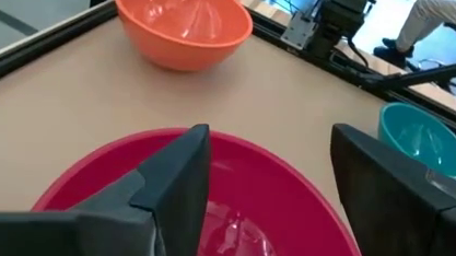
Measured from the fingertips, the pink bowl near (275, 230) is 28.3cm away.
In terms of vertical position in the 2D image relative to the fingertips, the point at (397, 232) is further down.
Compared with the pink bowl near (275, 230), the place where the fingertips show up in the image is higher.
